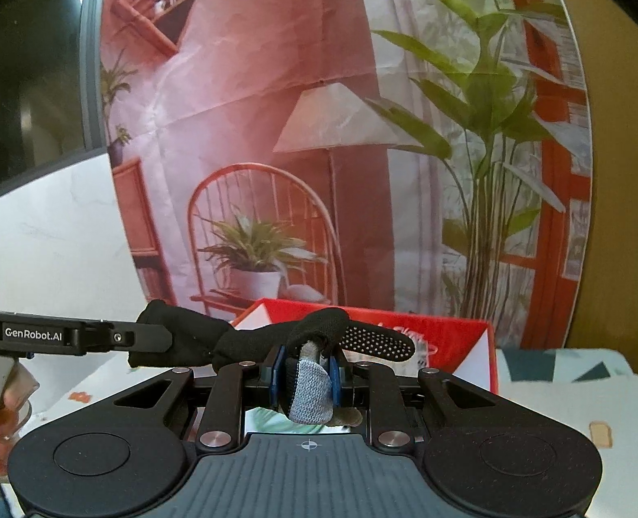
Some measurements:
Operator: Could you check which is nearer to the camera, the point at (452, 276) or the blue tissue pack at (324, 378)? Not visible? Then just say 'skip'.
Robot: skip
